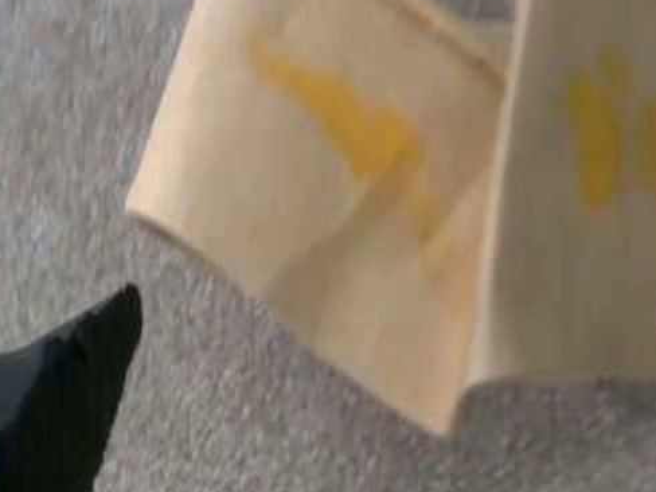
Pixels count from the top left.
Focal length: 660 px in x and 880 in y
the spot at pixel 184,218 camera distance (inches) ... 6.0
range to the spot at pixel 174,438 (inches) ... 8.5
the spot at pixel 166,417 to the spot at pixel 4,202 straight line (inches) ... 3.9
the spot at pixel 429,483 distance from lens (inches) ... 7.5
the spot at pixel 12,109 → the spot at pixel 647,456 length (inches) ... 9.8
